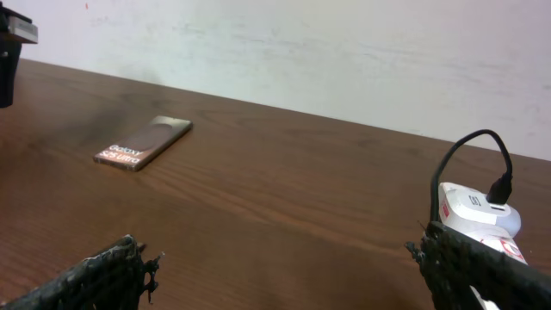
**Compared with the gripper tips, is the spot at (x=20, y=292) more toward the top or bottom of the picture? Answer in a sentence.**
The spot at (x=20, y=292) is closer to the bottom edge than the gripper tips.

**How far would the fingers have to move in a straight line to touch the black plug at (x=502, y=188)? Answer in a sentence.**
Distance from the claw tips to the black plug at (x=502, y=188) is estimated at 0.312 meters.

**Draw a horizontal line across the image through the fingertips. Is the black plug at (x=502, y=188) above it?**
Yes.

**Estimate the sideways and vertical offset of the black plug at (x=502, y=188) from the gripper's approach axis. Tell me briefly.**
Move the gripper 0.241 meters right and 0.083 meters down.

